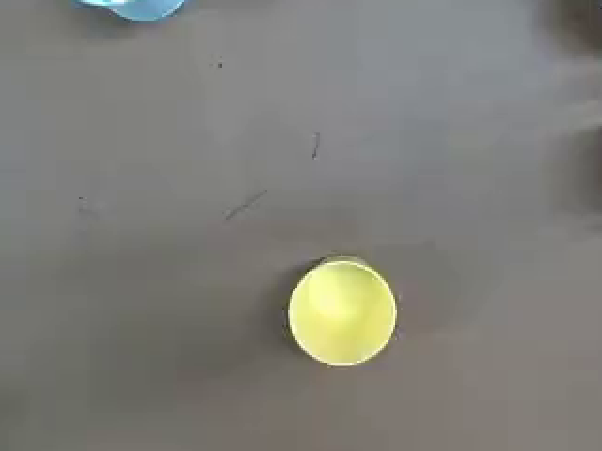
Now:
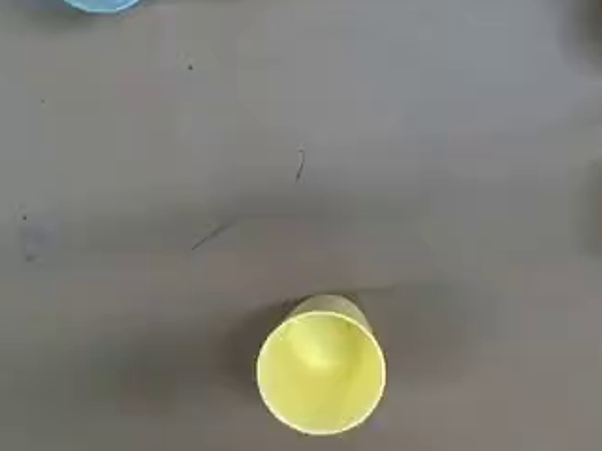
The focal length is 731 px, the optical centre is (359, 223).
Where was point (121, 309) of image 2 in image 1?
[166, 273]
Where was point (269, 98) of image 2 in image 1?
[288, 89]
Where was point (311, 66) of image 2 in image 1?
[323, 61]
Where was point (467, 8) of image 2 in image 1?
[452, 9]
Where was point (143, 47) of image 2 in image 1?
[180, 49]
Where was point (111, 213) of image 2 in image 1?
[156, 191]
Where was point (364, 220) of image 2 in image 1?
[371, 190]
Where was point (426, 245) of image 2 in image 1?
[424, 209]
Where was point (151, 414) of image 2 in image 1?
[193, 364]
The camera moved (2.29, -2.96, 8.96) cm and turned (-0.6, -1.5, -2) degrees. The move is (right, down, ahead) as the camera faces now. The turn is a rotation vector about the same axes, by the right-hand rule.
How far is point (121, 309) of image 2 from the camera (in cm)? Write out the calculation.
Match in image 1: (166, 273)
Lens distortion: small
Without the rotation = (166, 273) rotated by (0.6, 1.5, 2) degrees = (185, 259)
Disparity in x = 185 - 121 = 64 px
Pixels from centre = 185 - 359 = -174 px
Depth = (focal length * move right - pixels from centre * move ahead) / disparity = (731 * 2.29 - (-174) * 8.96) / 64 = (1673.99 - (-1559.04)) / 64 = 3233.03 / 64 = 50.5 cm
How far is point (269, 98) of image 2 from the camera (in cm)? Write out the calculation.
Match in image 1: (288, 89)
Lens distortion: small
Without the rotation = (288, 89) rotated by (0.6, 1.5, 2) degrees = (312, 79)
Disparity in x = 312 - 269 = 43 px
Pixels from centre = 312 - 359 = -47 px
Depth = (focal length * move right - pixels from centre * move ahead) / disparity = (731 * 2.29 - (-47) * 8.96) / 43 = (1673.99 - (-421.12)) / 43 = 2095.11 / 43 = 48.7 cm
